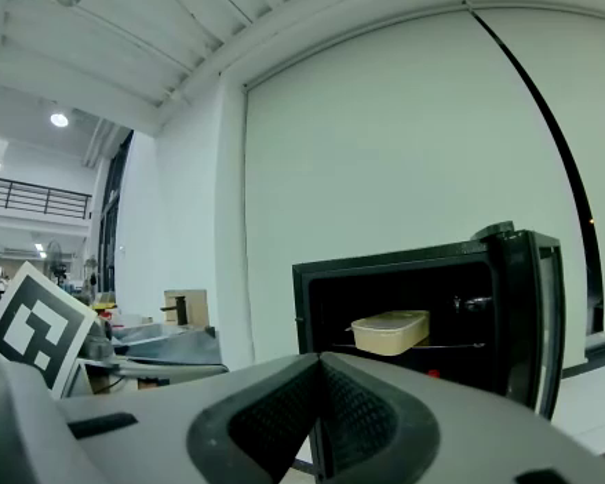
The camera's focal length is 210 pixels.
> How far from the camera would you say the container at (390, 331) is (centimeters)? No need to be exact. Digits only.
32
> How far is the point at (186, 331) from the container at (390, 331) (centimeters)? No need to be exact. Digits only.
100
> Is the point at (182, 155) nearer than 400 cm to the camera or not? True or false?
True
